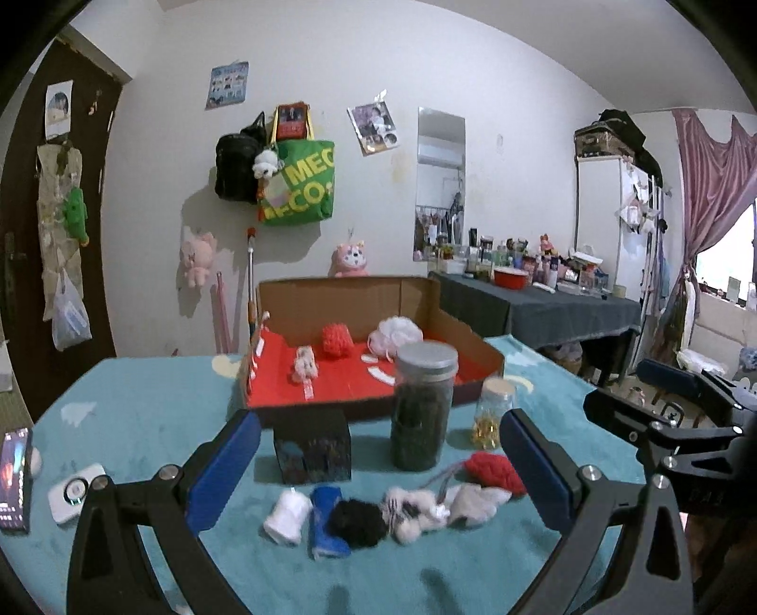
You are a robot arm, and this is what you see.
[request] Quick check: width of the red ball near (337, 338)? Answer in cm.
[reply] 5.4
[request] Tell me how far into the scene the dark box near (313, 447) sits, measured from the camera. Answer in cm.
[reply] 22.9
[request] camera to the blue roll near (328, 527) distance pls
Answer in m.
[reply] 0.185
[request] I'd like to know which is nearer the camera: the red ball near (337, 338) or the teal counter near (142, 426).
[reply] teal counter
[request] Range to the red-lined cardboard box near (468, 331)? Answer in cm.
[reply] 47.6
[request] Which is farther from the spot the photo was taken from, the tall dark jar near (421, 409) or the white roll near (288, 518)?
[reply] tall dark jar
